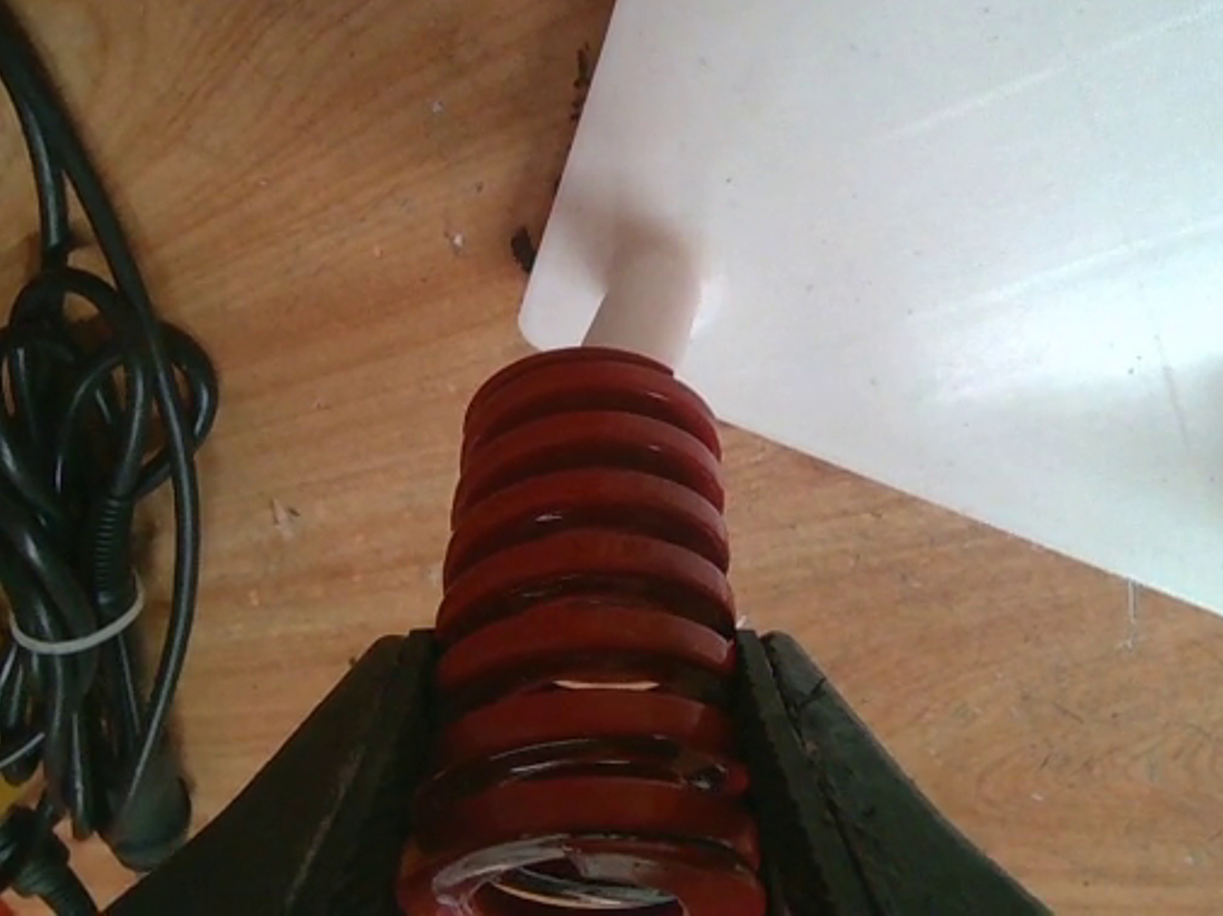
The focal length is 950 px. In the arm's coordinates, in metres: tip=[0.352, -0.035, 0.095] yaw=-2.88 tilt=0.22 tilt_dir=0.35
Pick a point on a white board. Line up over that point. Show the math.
White board: at (962, 90)
Where the gripper would land: (585, 678)
Gap right in the image ≈ 0.036 m
Gap up in the image ≈ 0.046 m
Image right, in the arm's axes = (cos(yaw), sin(yaw)) = (cos(-2.88), sin(-2.88)) = (-0.966, -0.259)
Image up, in the arm's axes = (-sin(yaw), cos(yaw)) = (0.259, -0.966)
Move = gap right × image right + gap up × image up = 0.036 × (-0.966, -0.259) + 0.046 × (0.259, -0.966) = (-0.023, -0.054) m
New position = tip + move = (0.352, -0.035) + (-0.023, -0.054) = (0.329, -0.089) m
Distance to move = √((-0.023)² + (-0.054)²) = 0.059 m
Lined up before moving (within 0.02 m)? 0.059 ≥ 0.02, so no
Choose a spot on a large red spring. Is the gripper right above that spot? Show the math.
Large red spring: at (587, 781)
Where the gripper would land: (585, 678)
Gap right in the image ≈ 0.005 m
Gap up in the image ≈ 0.010 m, after correcting for the viewing angle (in raw pixels, the point is below the landing spot)
Image right, in the arm's axes = (cos(yaw), sin(yaw)) = (cos(-2.88), sin(-2.88)) = (-0.966, -0.259)
Image up, in the arm's axes = (-sin(yaw), cos(yaw)) = (0.259, -0.966)
Move = gap right × image right + gap up × image up = 0.005 × (-0.966, -0.259) + 0.010 × (0.259, -0.966) = (-0.002, -0.011) m
New position = tip + move = (0.352, -0.035) + (-0.002, -0.011) = (0.350, -0.046) m
Distance to move = √((-0.002)² + (-0.011)²) = 0.011 m
Lined up (within 0.02 m)? 0.011 < 0.02, so yes
